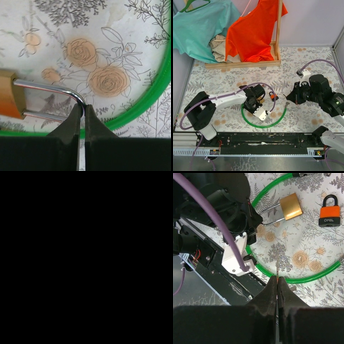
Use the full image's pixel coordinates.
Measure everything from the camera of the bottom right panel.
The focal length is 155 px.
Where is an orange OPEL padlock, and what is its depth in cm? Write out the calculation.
Pixel: (329, 212)
Endpoints: (329, 194), (329, 226)
Size in pixels = 226 - 194 = 32 px
Real size: about 7.5 cm
Distance from the camera = focal length * real size / size in pixels = 155 * 7.5 / 32 = 36.3 cm
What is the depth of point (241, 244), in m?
0.290
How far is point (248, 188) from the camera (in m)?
0.219
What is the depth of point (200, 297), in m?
0.534
